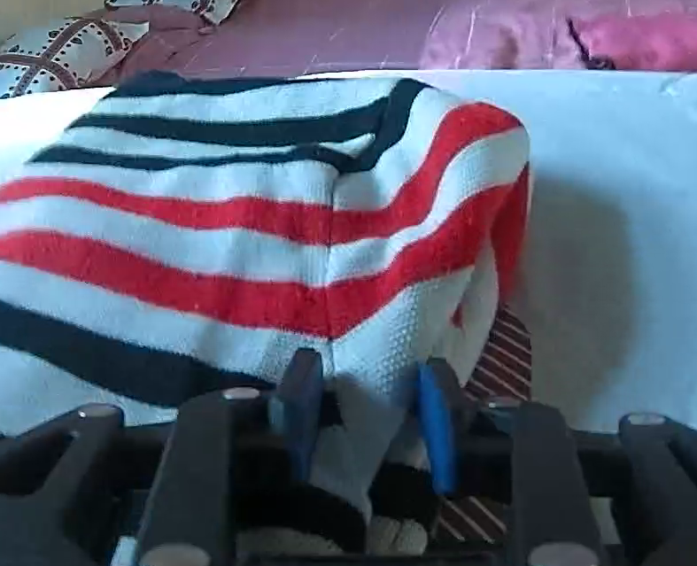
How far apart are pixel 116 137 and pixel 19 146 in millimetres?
223

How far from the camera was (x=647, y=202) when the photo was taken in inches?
10.31

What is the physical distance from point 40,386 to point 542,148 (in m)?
0.25

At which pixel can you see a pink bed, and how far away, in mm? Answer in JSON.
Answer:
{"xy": [391, 5], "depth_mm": 1508}

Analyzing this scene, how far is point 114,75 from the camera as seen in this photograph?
4.331 ft

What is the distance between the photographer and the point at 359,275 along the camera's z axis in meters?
0.16

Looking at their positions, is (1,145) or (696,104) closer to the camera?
(696,104)

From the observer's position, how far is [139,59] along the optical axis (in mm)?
1358

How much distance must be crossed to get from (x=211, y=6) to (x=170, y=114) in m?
1.54

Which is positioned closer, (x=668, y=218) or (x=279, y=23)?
(x=668, y=218)

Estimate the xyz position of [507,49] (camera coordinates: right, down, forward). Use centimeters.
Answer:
(27.2, -39.7, 105.5)

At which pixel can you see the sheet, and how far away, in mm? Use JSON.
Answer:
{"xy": [656, 191], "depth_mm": 268}

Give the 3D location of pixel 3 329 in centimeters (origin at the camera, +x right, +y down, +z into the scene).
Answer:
(-9.2, 1.4, 15.9)

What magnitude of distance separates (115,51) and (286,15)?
0.48 meters

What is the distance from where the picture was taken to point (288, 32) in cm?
146.3

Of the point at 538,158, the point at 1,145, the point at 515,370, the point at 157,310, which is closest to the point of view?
the point at 157,310

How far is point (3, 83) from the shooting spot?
1108mm

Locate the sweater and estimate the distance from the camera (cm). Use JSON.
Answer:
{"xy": [249, 218], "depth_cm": 18.6}

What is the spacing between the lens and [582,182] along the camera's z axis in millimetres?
282

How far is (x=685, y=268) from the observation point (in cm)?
22.8
